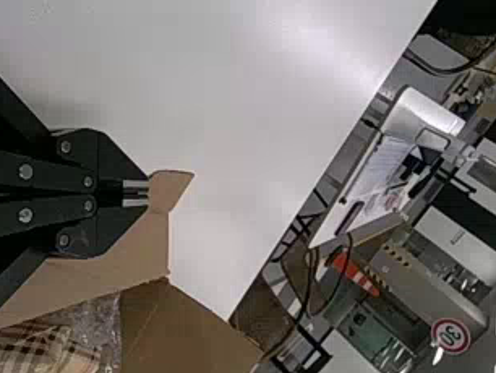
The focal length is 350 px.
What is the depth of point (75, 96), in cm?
23.4
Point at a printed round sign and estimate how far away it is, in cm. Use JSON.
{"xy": [449, 330], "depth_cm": 439.9}
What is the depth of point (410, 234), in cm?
999.1
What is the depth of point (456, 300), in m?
7.356
